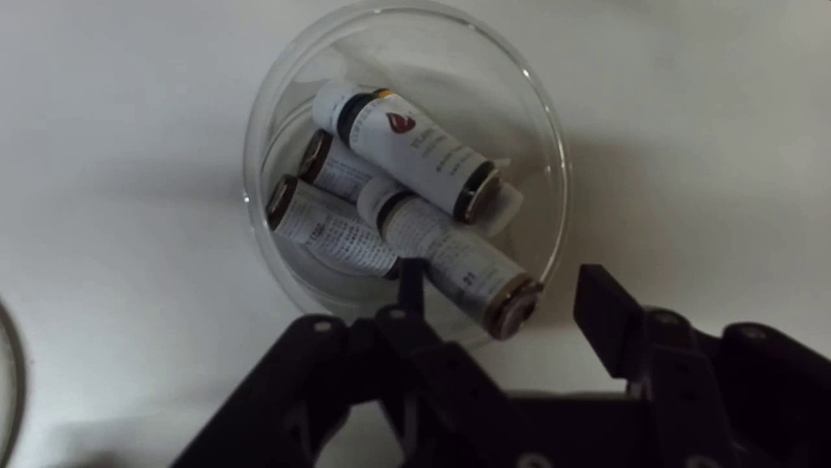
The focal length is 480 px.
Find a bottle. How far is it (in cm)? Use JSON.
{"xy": [385, 130], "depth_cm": 17.9}
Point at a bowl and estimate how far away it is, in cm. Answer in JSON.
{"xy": [408, 46], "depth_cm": 25.2}
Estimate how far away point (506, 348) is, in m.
0.253
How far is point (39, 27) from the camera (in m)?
0.181
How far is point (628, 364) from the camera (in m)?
0.131
